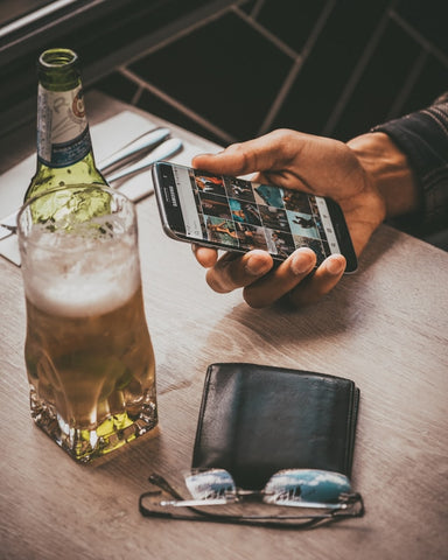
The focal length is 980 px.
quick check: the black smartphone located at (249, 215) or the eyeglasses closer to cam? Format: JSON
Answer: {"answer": "eyeglasses"}
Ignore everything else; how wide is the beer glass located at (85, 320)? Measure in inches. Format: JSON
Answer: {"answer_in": 2.5}
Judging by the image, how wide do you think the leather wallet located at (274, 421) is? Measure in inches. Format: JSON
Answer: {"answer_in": 3.7}
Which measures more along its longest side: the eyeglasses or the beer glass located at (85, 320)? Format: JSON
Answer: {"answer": "beer glass"}
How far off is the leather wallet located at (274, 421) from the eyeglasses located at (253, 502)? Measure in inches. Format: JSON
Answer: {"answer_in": 2.0}
